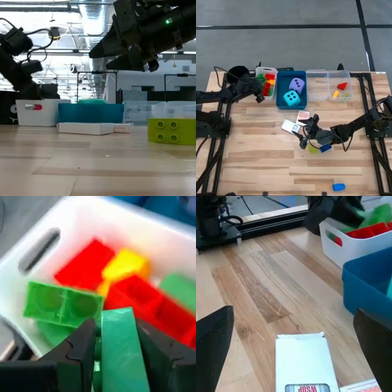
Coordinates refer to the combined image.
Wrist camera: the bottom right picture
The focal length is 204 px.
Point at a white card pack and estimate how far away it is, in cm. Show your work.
Position in the image: (306, 362)
Endpoints: (275, 361), (332, 361)
Apparent span = 332 − 275 = 57 px
Physical span ≈ 6.1 cm
Depth = focal length × physical span / apparent span = 204 × 6.1 / 57 = 21.8 cm
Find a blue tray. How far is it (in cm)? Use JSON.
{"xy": [369, 286], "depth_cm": 24.1}
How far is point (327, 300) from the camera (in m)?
0.326
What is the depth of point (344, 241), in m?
0.342
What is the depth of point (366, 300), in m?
0.257
